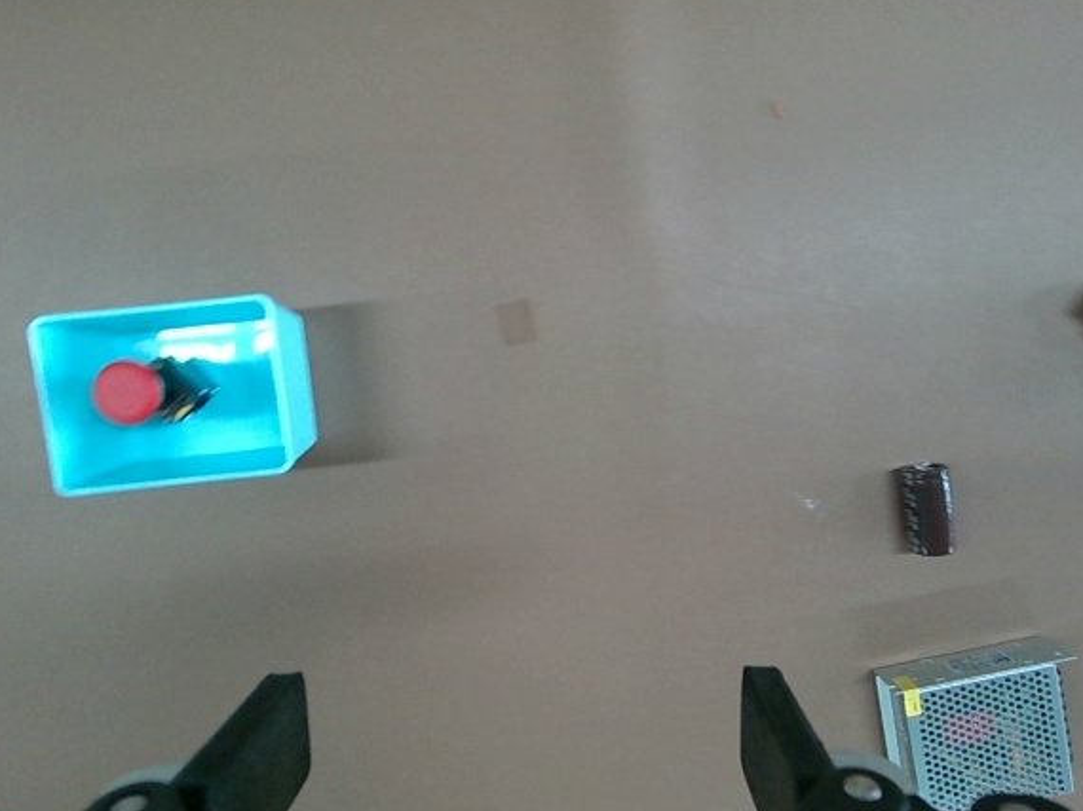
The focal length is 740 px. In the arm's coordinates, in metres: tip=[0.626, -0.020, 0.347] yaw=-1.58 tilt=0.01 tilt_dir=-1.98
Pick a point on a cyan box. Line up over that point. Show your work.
Cyan box: at (297, 394)
Where the gripper would land: (555, 449)
Gap right in the image: about -0.165 m
Gap up in the image: about 0.045 m
Image right, in the arm's axes = (cos(yaw), sin(yaw)) = (cos(-1.58), sin(-1.58)) = (-0.009, -1.000)
Image up, in the arm's axes = (-sin(yaw), cos(yaw)) = (1.000, -0.009)
Move = gap right * image right + gap up * image up = -0.165 * (-0.009, -1.000) + 0.045 * (1.000, -0.009) = (0.046, 0.165) m
Target = tip + move = (0.626, -0.020) + (0.046, 0.165) = (0.672, 0.145) m
Distance to move = sqrt(0.046^2 + 0.165^2) = 0.171 m
Already lined up (within 0.02 m)? 0.171 >= 0.02, so no
